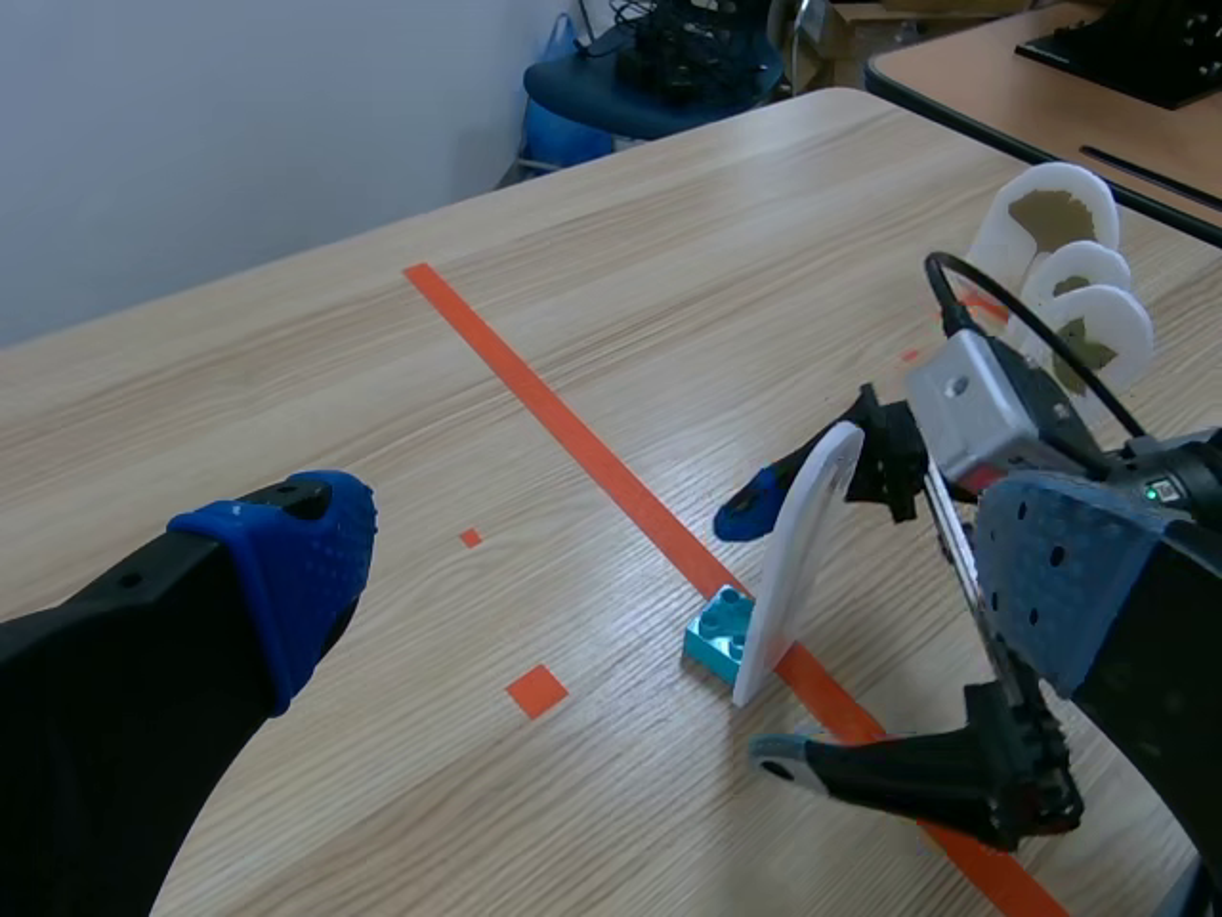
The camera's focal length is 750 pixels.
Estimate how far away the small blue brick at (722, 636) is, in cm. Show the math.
Actual size: about 3.6 cm
Edges: (703, 666), (747, 599)
Size in pixels = sqrt((747 - 703)^2 + (666 - 599)^2) = 80 px
Depth = focal length * actual size / size in pixels = 750 * 3.6 / 80 = 33.8 cm
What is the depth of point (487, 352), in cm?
47.4
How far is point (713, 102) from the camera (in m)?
1.50
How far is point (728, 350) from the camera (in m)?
0.48
